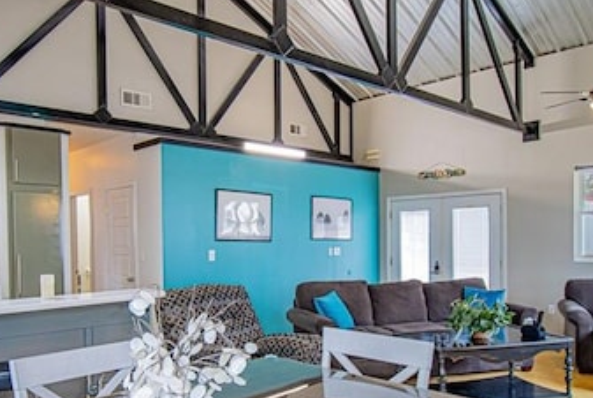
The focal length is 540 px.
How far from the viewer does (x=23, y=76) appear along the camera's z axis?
4911 mm

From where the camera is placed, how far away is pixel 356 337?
2.43 m

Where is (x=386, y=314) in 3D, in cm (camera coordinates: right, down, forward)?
(95, 125, 580)

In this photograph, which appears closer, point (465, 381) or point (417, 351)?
point (417, 351)

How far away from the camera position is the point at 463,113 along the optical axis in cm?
625

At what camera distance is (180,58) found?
6.33m

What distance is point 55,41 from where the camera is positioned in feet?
17.1

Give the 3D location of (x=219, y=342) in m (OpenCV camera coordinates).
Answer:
(-0.68, 1.25, 4.57)

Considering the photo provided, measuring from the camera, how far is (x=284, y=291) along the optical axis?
22.9 feet

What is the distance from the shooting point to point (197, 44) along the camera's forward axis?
6504 mm

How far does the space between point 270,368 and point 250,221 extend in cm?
425

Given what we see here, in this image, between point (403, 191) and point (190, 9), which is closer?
point (190, 9)

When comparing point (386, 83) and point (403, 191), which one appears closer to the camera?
point (386, 83)

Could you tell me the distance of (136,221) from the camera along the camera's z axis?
613 centimetres

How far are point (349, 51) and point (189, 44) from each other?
2.21 m

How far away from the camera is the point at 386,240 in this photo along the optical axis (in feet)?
27.4

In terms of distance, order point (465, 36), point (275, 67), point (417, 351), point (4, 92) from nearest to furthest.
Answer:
point (417, 351) < point (4, 92) < point (465, 36) < point (275, 67)

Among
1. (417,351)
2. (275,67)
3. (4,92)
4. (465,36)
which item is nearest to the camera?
(417,351)

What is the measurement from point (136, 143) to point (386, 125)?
12.7 feet

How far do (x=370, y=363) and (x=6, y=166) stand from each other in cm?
378

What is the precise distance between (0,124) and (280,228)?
344cm

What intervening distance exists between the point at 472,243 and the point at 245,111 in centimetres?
352

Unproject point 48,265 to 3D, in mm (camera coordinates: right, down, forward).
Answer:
(-2462, 654, 5162)
